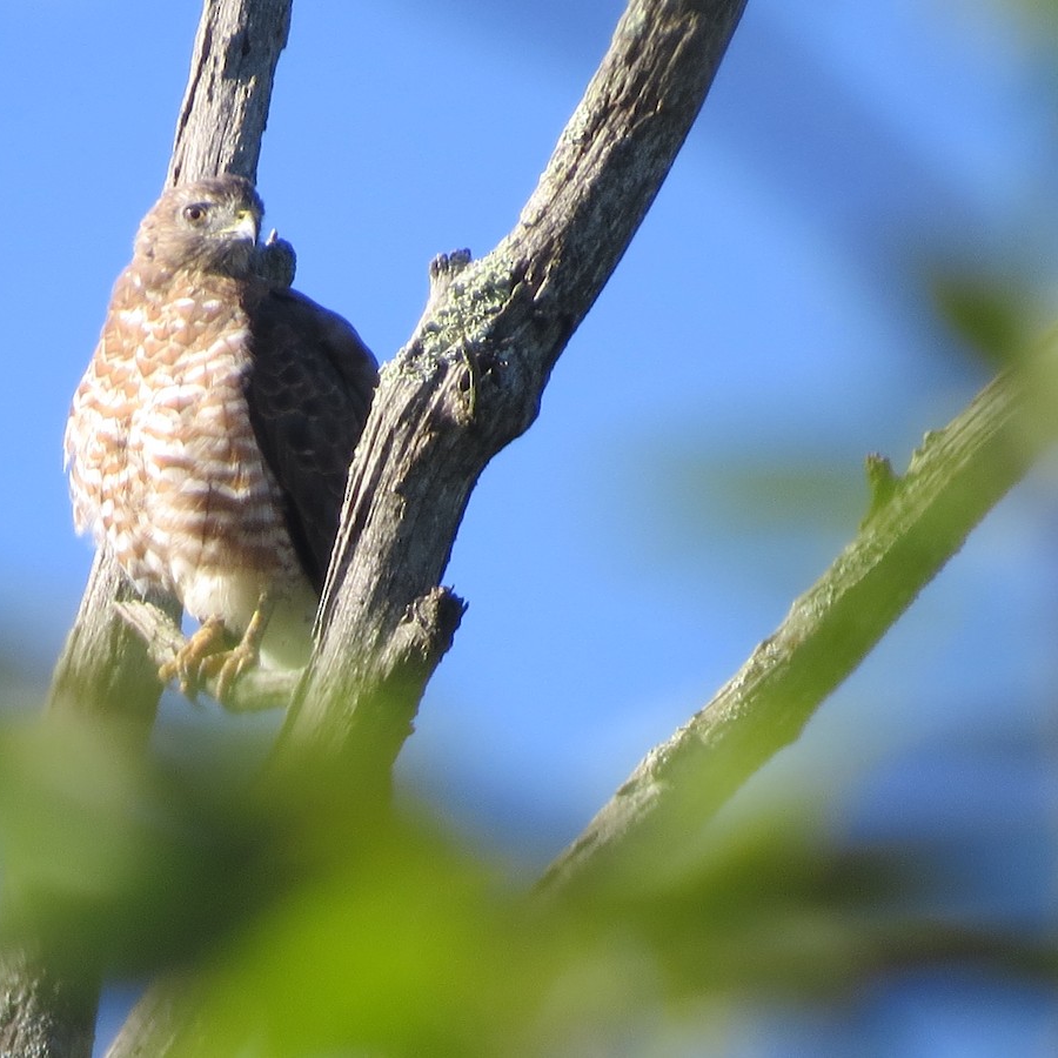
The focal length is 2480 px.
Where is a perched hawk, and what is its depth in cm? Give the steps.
Pixel: (216, 430)
Edge pixels: (199, 181), (228, 684)
Span in pixels = √((228 − 199)² + (684 − 181)²) = 504 px
Physical span ≈ 29.0 cm
Depth = focal length × physical span / span in pixels = 2480 × 29.0 / 504 = 142.7 cm
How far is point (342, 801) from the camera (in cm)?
63.9
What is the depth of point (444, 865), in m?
0.633
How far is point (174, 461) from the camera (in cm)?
141.5
